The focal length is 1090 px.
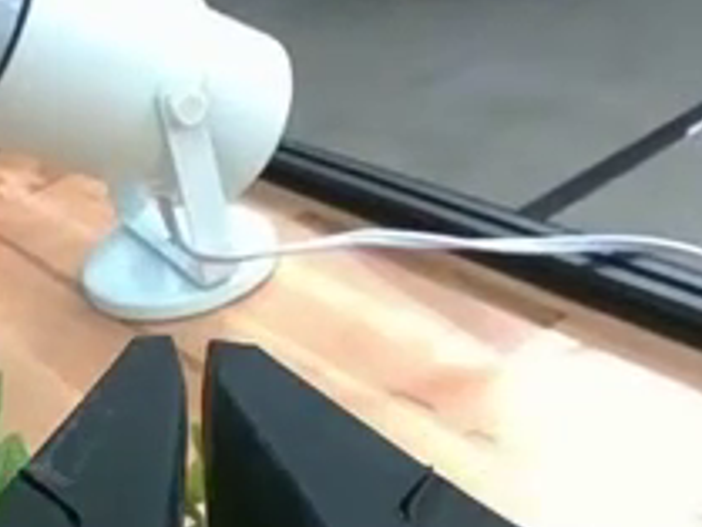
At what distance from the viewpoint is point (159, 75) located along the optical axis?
472 mm

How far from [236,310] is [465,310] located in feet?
0.35

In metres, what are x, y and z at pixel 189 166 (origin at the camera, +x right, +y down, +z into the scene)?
(-0.074, -0.045, 0.498)

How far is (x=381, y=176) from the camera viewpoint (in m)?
0.60

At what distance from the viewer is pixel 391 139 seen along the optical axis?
2668mm

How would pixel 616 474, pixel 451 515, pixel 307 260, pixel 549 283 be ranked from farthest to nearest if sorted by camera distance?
pixel 307 260 → pixel 549 283 → pixel 616 474 → pixel 451 515

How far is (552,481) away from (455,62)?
2.70 metres

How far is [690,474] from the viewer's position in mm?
406

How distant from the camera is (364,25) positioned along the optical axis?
3.39 meters

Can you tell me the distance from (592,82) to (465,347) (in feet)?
7.88

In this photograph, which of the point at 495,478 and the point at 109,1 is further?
the point at 109,1

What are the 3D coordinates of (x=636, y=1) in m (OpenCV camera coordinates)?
(0.761, -0.723, 3.205)

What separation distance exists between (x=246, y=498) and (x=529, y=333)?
40.6 cm

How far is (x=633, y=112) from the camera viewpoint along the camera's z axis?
2603mm

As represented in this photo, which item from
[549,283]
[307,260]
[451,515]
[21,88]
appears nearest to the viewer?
[451,515]

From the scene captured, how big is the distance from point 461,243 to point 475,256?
0.070ft

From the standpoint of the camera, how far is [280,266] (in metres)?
0.56

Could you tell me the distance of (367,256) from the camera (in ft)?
1.82

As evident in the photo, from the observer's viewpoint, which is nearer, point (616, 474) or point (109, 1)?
point (616, 474)

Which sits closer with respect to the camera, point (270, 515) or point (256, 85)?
point (270, 515)

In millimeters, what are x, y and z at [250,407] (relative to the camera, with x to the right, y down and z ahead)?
(-8, 12, 90)

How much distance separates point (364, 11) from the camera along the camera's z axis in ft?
11.52

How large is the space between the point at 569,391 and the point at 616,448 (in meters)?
0.04
